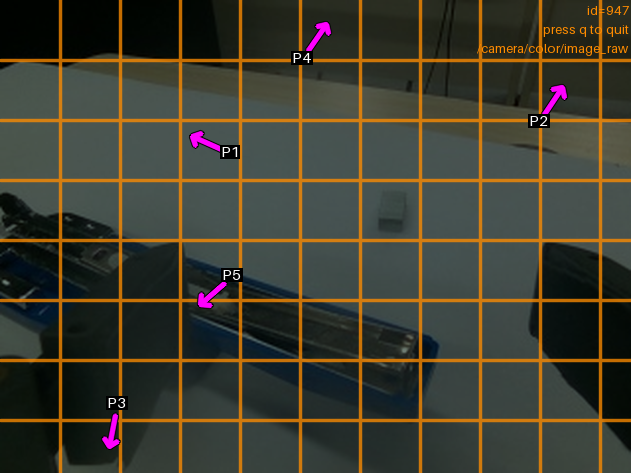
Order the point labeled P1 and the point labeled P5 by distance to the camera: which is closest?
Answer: point labeled P5
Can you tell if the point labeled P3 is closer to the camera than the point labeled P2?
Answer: Yep.
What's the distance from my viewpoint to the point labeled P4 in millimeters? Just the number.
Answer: 1352
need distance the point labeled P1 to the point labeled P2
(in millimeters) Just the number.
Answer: 1242
